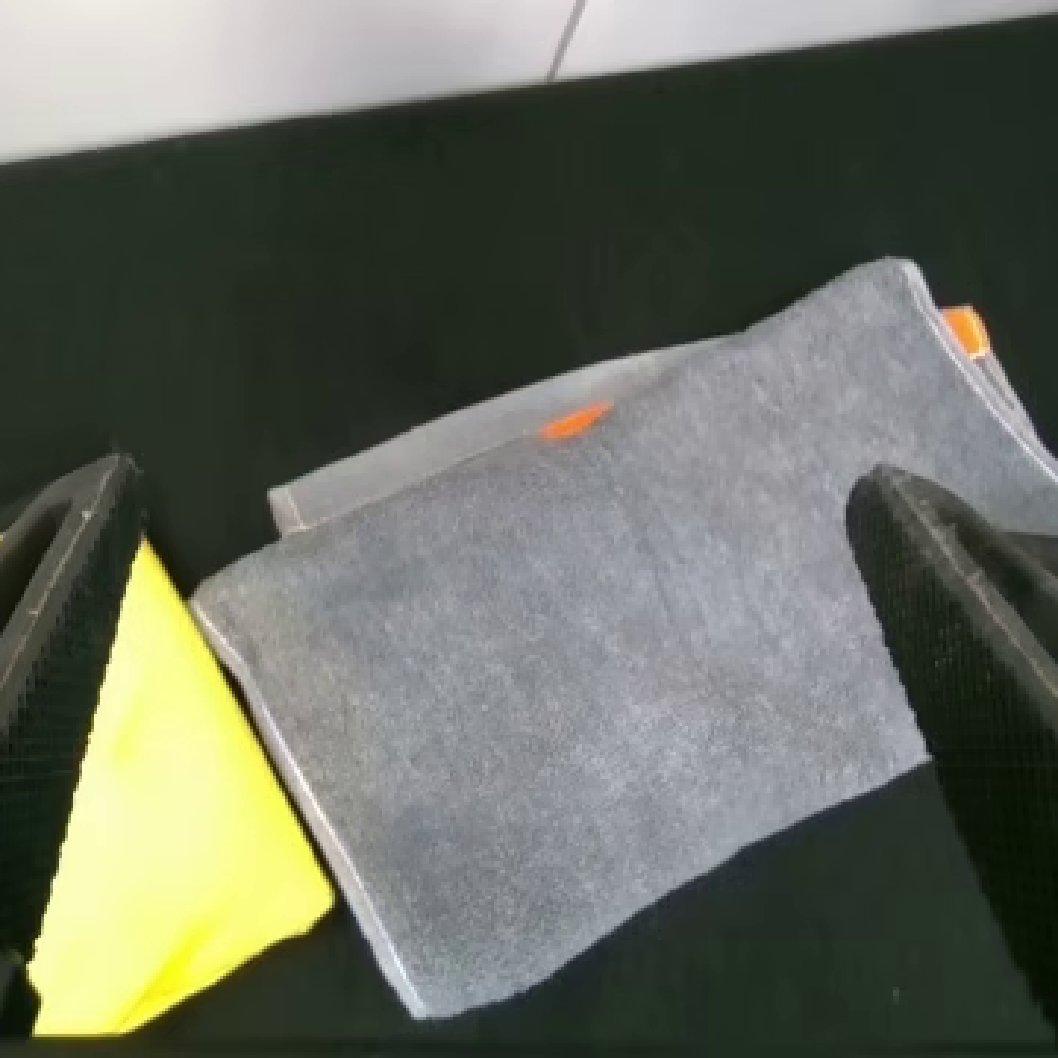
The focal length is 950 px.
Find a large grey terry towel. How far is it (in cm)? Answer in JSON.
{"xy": [553, 650], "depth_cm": 33.8}
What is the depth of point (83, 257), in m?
0.37
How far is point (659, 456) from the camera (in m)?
0.36
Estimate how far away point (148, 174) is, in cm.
38.4
